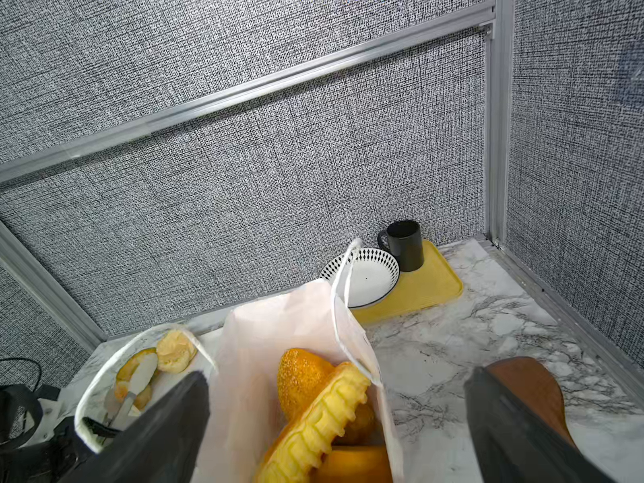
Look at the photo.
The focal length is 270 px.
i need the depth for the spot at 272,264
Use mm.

Estimated at 794 millimeters.

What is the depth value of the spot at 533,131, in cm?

About 51.0 centimeters from the camera.

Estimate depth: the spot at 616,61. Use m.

It's 0.330 meters away.

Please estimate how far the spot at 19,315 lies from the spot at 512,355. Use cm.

Just about 113.7 centimeters.

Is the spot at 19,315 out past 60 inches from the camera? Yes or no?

no

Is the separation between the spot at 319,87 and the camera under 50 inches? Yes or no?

yes

